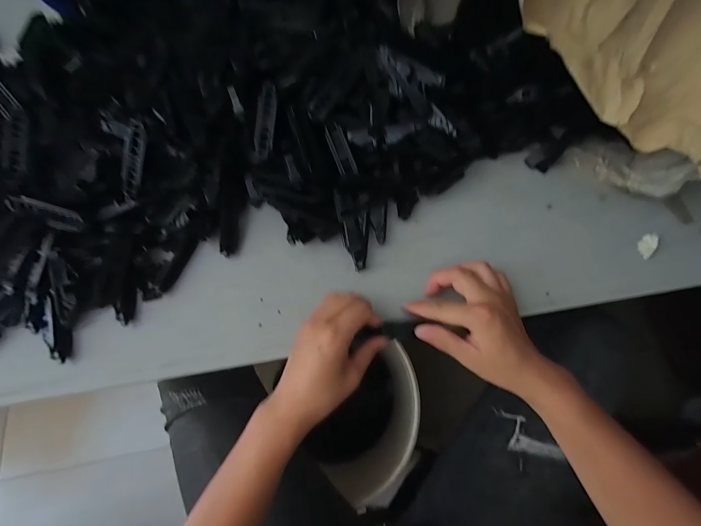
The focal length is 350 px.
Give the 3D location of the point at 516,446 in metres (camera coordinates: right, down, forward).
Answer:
(0.189, 0.209, 0.394)

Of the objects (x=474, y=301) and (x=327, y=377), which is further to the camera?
(x=474, y=301)

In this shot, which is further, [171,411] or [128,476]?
[128,476]

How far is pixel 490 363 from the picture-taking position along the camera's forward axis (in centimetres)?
30.9

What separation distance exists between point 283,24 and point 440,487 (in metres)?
0.567

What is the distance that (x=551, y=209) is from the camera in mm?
400

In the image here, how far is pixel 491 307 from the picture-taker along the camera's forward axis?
0.307 metres

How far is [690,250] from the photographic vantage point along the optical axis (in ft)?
1.246

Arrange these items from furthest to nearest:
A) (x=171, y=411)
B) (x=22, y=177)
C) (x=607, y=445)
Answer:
(x=171, y=411) → (x=22, y=177) → (x=607, y=445)

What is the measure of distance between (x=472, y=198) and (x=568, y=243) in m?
0.118

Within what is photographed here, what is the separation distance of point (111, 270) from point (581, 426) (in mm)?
455

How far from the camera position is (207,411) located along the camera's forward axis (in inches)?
17.29

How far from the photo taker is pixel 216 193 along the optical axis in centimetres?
37.0

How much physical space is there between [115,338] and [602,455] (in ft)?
1.512

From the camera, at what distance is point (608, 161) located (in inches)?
16.30

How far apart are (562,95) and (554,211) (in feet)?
0.457

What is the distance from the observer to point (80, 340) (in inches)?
14.21

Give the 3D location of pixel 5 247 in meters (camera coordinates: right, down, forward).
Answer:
(-0.336, -0.015, 0.336)

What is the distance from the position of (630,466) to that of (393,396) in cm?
58.0

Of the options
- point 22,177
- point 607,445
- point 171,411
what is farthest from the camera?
point 171,411

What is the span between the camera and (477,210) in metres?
0.395

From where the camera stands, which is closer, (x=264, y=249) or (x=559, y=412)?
(x=559, y=412)

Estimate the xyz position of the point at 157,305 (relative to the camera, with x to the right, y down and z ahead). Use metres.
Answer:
(-0.209, 0.046, 0.373)
